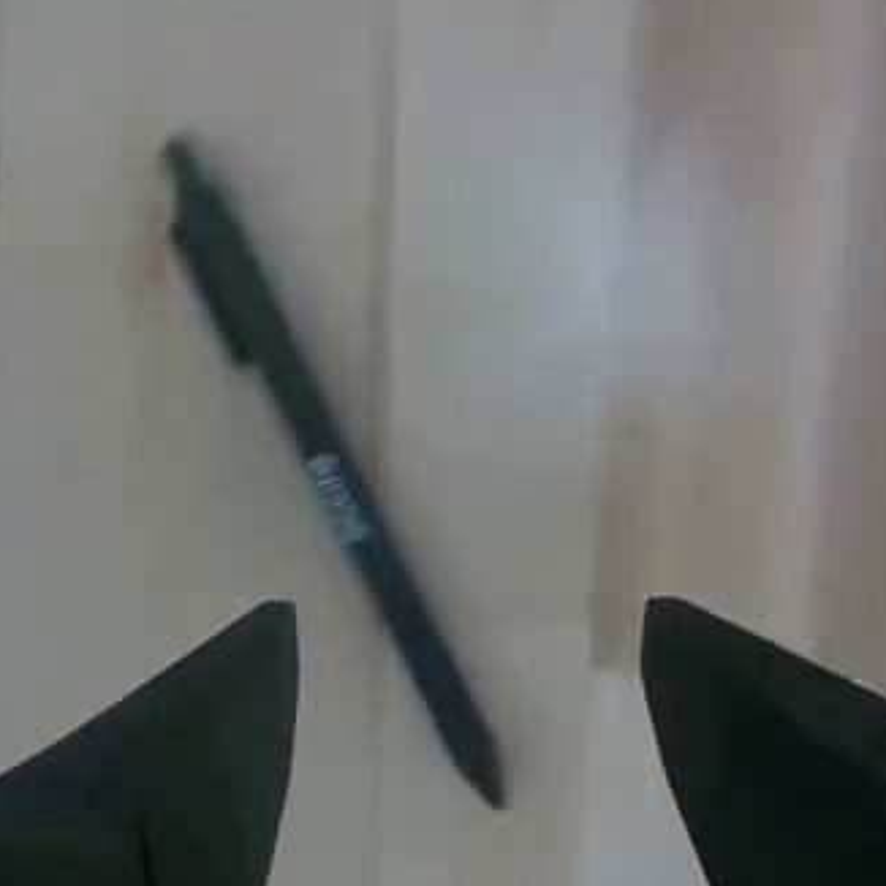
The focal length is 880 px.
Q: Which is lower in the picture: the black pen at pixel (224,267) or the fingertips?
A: The fingertips.
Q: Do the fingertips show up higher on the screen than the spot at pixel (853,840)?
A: Yes.
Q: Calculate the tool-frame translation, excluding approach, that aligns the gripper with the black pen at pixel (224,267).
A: 4.2 centimetres to the left; 3.4 centimetres up.
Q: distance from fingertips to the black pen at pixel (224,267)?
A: Approximately 9.1 centimetres.
